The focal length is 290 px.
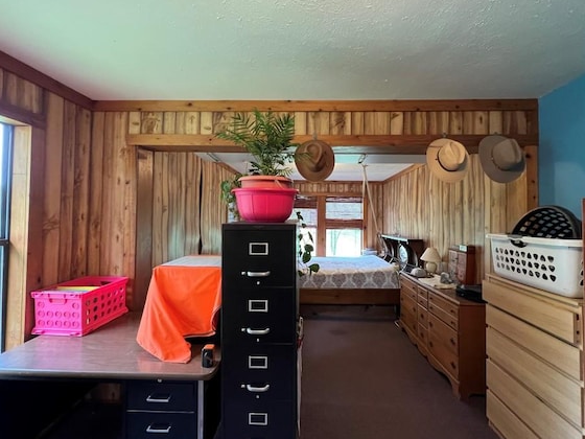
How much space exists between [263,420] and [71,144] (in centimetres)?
230

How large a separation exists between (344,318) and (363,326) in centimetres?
40

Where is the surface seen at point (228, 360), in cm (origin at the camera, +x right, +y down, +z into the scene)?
(-33, 72, 153)

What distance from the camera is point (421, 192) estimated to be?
471 cm

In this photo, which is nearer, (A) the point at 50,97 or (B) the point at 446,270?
(A) the point at 50,97

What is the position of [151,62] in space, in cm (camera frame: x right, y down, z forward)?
(-84, -95, 175)

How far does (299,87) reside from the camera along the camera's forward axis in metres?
2.04

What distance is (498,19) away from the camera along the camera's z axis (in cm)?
129

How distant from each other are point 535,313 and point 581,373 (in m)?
0.33

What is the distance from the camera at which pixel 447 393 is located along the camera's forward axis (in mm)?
2491

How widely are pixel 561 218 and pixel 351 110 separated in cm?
151

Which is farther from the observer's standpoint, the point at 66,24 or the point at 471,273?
the point at 471,273

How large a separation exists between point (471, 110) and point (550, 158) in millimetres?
667

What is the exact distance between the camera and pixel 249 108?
7.49 feet

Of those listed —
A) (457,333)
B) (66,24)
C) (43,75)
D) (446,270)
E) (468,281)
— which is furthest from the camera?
(446,270)

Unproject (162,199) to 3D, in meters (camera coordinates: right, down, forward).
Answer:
(-1.27, -0.21, 2.87)

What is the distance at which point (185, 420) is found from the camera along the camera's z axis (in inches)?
60.7

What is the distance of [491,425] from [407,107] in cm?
239

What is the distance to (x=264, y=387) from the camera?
1.52 m

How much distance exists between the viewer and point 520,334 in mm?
1694

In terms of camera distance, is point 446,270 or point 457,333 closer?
point 457,333

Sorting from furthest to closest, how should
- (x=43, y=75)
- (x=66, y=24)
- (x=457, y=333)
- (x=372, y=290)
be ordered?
(x=372, y=290)
(x=457, y=333)
(x=43, y=75)
(x=66, y=24)

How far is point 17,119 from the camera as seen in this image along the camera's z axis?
1.79 m
